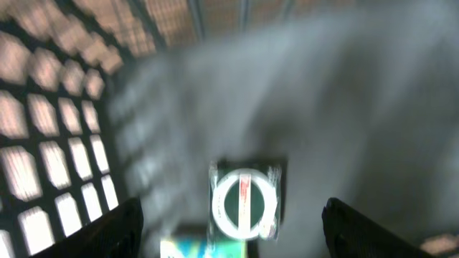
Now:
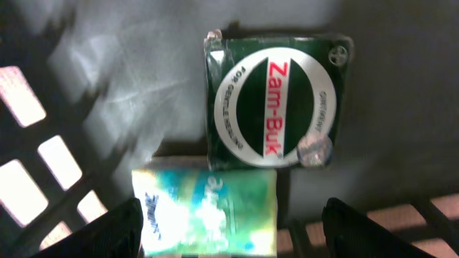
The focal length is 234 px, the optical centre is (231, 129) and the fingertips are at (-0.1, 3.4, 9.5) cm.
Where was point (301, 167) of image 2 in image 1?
[261, 239]
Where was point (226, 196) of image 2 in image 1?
[218, 256]
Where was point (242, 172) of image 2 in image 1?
[225, 241]
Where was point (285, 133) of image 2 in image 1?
[250, 218]
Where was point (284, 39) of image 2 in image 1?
[247, 164]
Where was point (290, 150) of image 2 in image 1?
[253, 228]
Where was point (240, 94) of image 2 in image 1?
[226, 194]
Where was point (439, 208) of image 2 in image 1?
out of view
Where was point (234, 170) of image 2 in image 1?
[221, 240]
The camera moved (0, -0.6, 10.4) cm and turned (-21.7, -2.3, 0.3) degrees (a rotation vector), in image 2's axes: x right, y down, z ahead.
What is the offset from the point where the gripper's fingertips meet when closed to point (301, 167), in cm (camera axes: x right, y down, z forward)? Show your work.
In image 1: (261, 239)
Lens distortion: small
Without the rotation = (261, 239) rotated by (21.7, 2.3, -0.3) degrees = (268, 143)
Shift in x = 268 - 301 = -33 px
Pixels from centre = 268 - 231 = 37 px
Depth = (focal length · move right - pixels from centre · move ahead) / shift = (234 · 0 - 37 · 10.4) / (-33) = (0 - 384.8) / (-33) = -384.8 / (-33) = 11.7 cm
Right of the camera = (x - centre x) · depth / focal length = (301 - 231) · 11.7 / 234 = 3.5 cm
Down from the camera = (y - centre y) · depth / focal length = (167 - 129) · 11.7 / 234 = 1.9 cm
Offset = (right, down, depth) - fingertips = (3.5, 1.9, 11.7) - (-0.1, 3.4, 9.5) = (3.6, -1.5, 2.2) cm
Is that point where the fingertips would close? no
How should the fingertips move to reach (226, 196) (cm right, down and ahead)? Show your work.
In image 1: (218, 256)
Lens distortion: small
Without the rotation = (218, 256) rotated by (21.7, 2.3, -0.3) degrees = (229, 157)
Shift in y = 157 - 196 = -39 px
Pixels from centre = 157 - 129 = 28 px
Depth = (focal length · move down - pixels from centre · move ahead) / shift = (234 · (-0.6) - 28 · 10.4) / (-39) = (-140.4 - 291.2) / (-39) = -431.6 / (-39) = 11.1 cm
Right of the camera = (x - centre x) · depth / focal length = (226 - 231) · 11.1 / 234 = -0.2 cm
Down from the camera = (y - centre y) · depth / focal length = (196 - 129) · 11.1 / 234 = 3.2 cm
Offset = (right, down, depth) - fingertips = (-0.2, 3.2, 11.1) - (-0.1, 3.4, 9.5) = (-0.1, -0.2, 1.6) cm
Is that point where the fingertips would close? no
